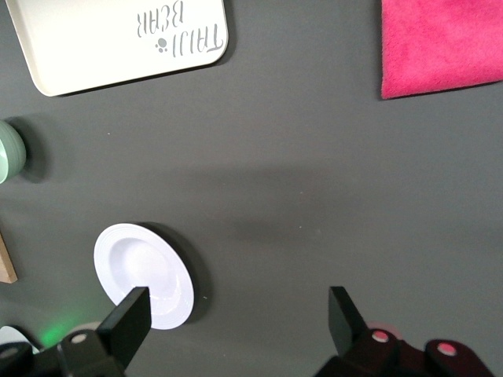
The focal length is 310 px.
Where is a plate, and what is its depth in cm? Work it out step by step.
Position in the image: (134, 257)
Edges: (96, 244), (193, 305)
Size in pixels = sqrt((193 - 96)**2 + (305 - 244)**2) = 115 px
Real size ~ 21.4 cm
Depth = focal length * real size / size in pixels = 310 * 21.4 / 115 = 57.7 cm
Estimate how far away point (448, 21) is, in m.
0.298
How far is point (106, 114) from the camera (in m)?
0.503
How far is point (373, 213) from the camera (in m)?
0.398
